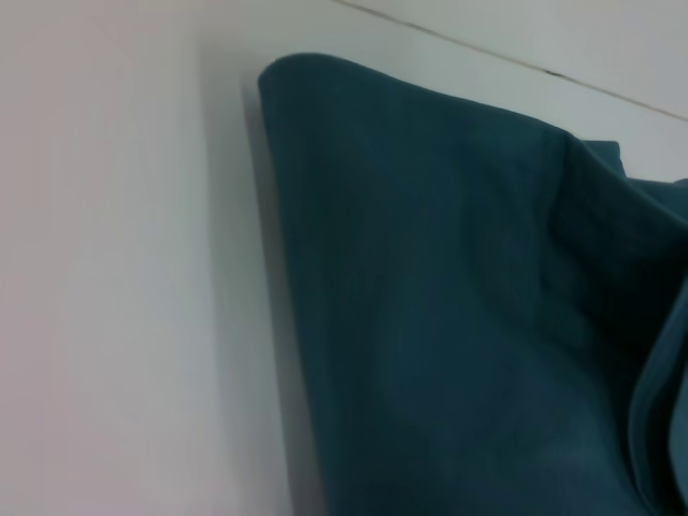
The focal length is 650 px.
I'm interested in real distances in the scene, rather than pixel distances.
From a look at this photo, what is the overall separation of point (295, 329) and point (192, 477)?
2.30 inches

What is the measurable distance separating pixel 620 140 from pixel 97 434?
1.151 ft

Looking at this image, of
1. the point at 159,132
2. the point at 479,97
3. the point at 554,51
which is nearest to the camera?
the point at 159,132

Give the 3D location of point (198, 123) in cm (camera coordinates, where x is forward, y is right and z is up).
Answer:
(23.5, -4.9, 5.0)

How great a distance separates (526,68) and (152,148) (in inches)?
9.51

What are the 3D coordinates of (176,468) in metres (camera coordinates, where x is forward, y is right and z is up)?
(0.182, -0.044, -0.057)

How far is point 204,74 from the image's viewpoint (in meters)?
0.246

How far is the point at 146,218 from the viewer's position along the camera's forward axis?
0.685 ft

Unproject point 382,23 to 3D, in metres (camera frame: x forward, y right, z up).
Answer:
(0.318, 0.022, 0.116)

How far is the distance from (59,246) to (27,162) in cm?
2.8

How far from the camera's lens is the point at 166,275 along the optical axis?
204 millimetres

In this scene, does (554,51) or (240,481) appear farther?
(554,51)

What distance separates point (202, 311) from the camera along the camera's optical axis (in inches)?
8.12

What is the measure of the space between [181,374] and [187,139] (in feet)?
0.278

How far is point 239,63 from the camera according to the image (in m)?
0.257

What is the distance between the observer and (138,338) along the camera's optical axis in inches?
7.53

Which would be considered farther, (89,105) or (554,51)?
(554,51)

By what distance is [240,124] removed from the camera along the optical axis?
0.805 feet

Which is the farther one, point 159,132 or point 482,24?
point 482,24

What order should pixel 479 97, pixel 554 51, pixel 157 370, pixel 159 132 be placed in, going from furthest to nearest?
pixel 554 51, pixel 479 97, pixel 159 132, pixel 157 370

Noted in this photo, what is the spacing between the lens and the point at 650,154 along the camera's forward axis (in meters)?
0.419

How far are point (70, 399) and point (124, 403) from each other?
0.014 m

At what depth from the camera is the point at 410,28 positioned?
0.329m
